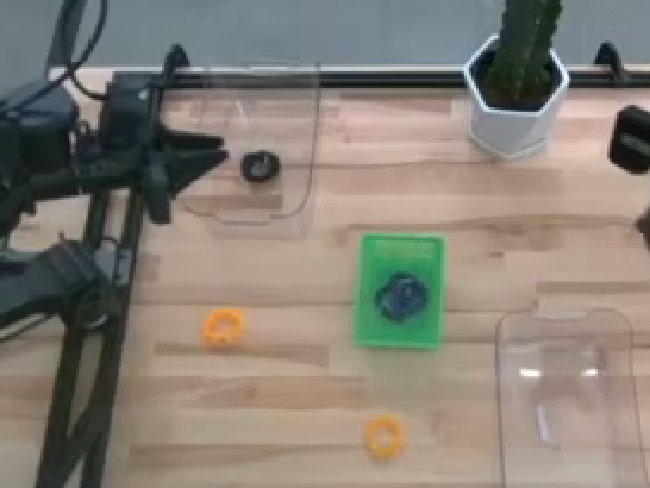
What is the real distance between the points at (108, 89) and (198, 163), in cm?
12.1
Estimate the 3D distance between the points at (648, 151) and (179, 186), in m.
0.459
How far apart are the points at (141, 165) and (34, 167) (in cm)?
10.9
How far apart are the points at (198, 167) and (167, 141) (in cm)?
5.3
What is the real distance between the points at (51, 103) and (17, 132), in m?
0.042
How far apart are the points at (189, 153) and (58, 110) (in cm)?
14.8
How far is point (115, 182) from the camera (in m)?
0.804
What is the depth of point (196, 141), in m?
0.871
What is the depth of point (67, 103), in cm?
72.0
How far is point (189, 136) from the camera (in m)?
0.865
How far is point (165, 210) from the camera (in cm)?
77.2
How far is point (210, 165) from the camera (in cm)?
85.0
